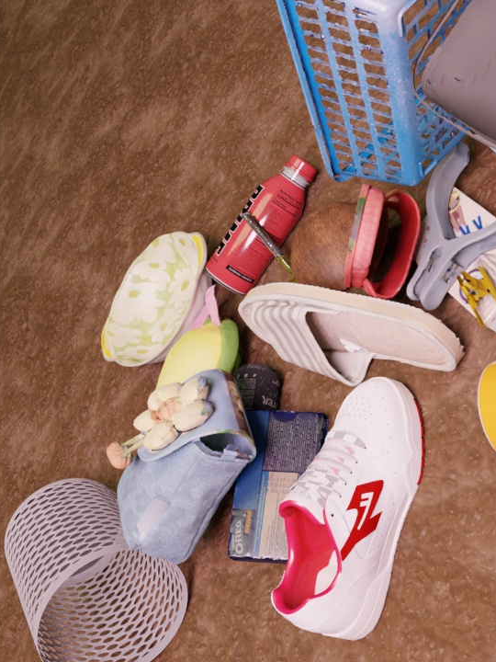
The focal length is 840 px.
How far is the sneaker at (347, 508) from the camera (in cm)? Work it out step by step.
Edges: (383, 377), (309, 631)
Physical span parallel to the image plane ≈ 23.4 cm
Span in the image = √((383 − 309)² + (631 − 377)²) = 265 px
Distance = focal length × physical span / span in the image = 840 × 23.4 / 265 = 74.2 cm
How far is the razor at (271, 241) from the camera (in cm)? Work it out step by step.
Edges: (243, 212), (294, 275)
Physical span parallel to the image plane ≈ 9.4 cm
Span in the image = √((294 − 243)² + (275 − 212)²) = 81 px
Distance = focal length × physical span / span in the image = 840 × 9.4 / 81 = 97.5 cm
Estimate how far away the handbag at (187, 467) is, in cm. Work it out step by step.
Edges: (236, 387), (131, 548)
Physical span parallel to the image plane ≈ 18.9 cm
Span in the image = √((236 − 131)² + (548 − 387)²) = 192 px
Distance = focal length × physical span / span in the image = 840 × 18.9 / 192 = 82.7 cm
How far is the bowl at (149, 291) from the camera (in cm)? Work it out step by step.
Edges: (193, 232), (126, 366)
Physical span parallel to the image plane ≈ 19.7 cm
Span in the image = √((193 − 126)² + (366 − 232)²) = 150 px
Distance = focal length × physical span / span in the image = 840 × 19.7 / 150 = 110.3 cm
